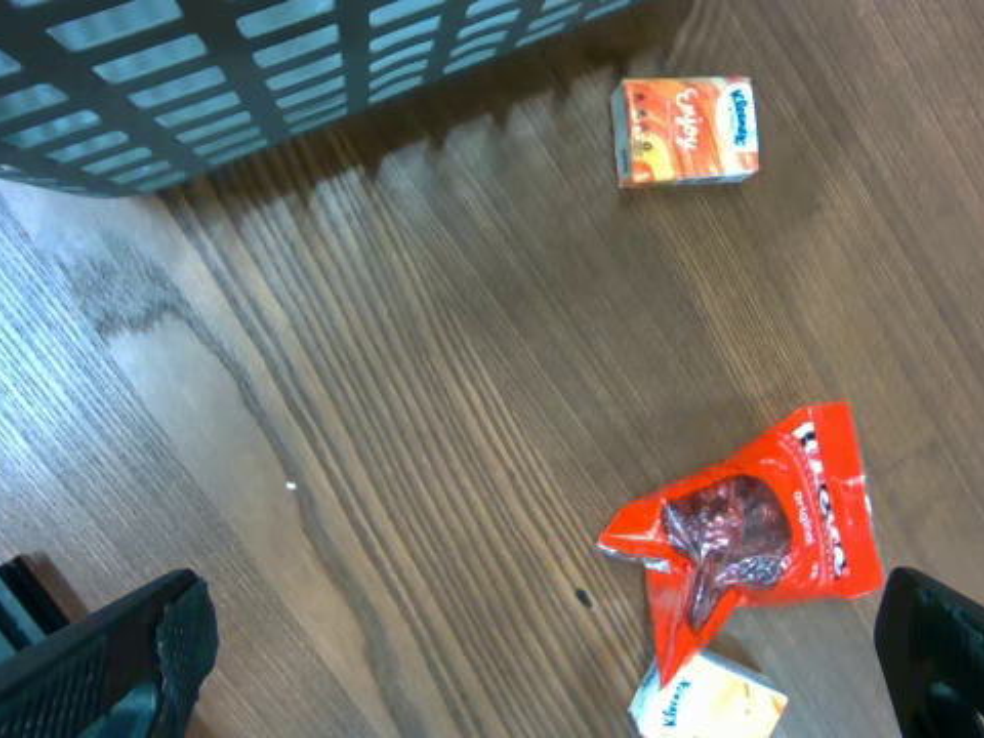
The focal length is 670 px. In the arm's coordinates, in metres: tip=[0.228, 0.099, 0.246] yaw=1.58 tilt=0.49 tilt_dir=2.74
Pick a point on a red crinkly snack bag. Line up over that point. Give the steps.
Red crinkly snack bag: pixel (753, 534)
Going straight down, the gripper lands at: (437, 431)
Error right in the picture ≈ 0.159 m
Error up in the picture ≈ -0.050 m
Picture right, in the arm's axes = (cos(yaw), sin(yaw)) = (cos(1.58), sin(1.58)) = (-0.009, 1.000)
Picture up, in the arm's axes = (-sin(yaw), cos(yaw)) = (-1.000, -0.009)
Move = error right · picture right + error up · picture up = 0.159 · (-0.009, 1.000) + (-0.050) · (-1.000, -0.009) = (0.049, 0.159) m
Target = tip + move = (0.228, 0.099) + (0.049, 0.159) = (0.277, 0.258) m
Distance to move = √(0.049² + 0.159²) = 0.166 m
Lined up before moving (within 0.02 m)? 0.166 ≥ 0.02, so no
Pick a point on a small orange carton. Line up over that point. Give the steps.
Small orange carton: pixel (683, 119)
Going straight down, the gripper lands at: (437, 431)
Error right in the picture ≈ 0.124 m
Error up in the picture ≈ 0.165 m
Picture right, in the arm's axes = (cos(yaw), sin(yaw)) = (cos(1.58), sin(1.58)) = (-0.009, 1.000)
Picture up, in the arm's axes = (-sin(yaw), cos(yaw)) = (-1.000, -0.009)
Move = error right · picture right + error up · picture up = 0.124 · (-0.009, 1.000) + 0.165 · (-1.000, -0.009) = (-0.166, 0.123) m
Target = tip + move = (0.228, 0.099) + (-0.166, 0.123) = (0.062, 0.222) m
Distance to move = √((-0.166)² + 0.123²) = 0.207 m
Lined up before moving (within 0.02 m)? 0.207 ≥ 0.02, so no
